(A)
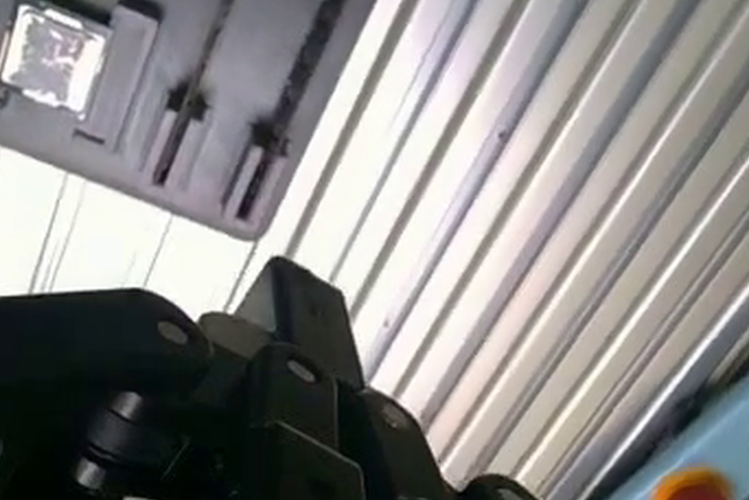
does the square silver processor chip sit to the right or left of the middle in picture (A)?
Left.

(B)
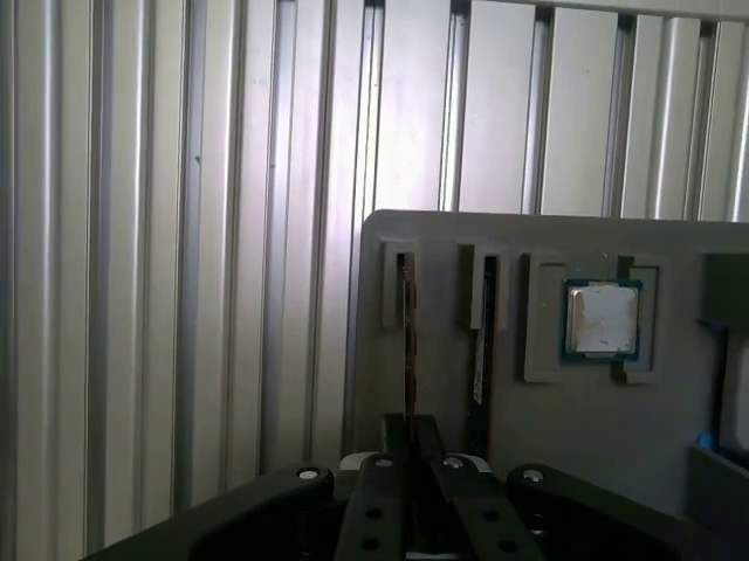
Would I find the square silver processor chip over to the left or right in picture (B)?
Right.

